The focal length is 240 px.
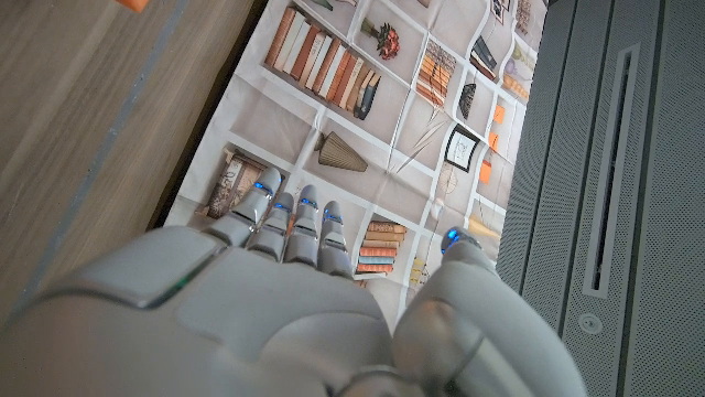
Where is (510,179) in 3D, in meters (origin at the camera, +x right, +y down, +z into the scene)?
(0.523, -0.075, 0.785)

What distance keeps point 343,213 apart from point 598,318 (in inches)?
46.76

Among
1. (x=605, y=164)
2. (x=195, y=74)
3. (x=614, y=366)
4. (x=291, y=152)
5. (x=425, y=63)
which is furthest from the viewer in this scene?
(x=605, y=164)

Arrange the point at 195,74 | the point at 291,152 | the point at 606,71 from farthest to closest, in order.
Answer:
the point at 606,71
the point at 291,152
the point at 195,74

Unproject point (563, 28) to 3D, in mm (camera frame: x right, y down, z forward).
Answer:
(1416, -1069, 1604)

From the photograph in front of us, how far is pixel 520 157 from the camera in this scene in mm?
1555

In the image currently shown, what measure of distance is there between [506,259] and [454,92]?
3.560 ft

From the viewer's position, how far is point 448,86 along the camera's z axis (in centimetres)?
70.8

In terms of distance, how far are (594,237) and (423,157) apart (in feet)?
3.382

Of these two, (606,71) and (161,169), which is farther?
(606,71)

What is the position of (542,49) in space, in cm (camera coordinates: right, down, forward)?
(135.0, -99.4, 169.3)

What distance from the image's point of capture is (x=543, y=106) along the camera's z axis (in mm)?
1536

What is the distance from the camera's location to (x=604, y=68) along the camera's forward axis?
1297 mm

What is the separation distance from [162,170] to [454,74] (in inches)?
29.88

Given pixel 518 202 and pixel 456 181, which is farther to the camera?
pixel 518 202

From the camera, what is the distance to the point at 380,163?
614 mm

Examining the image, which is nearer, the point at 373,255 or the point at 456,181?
the point at 373,255

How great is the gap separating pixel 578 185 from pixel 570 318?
23.30 inches

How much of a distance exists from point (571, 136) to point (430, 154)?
3.965ft

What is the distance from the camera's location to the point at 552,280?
117.8 centimetres

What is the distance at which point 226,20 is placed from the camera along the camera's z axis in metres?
0.424

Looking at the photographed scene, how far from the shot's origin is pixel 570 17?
1592 millimetres

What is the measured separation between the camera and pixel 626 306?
946mm
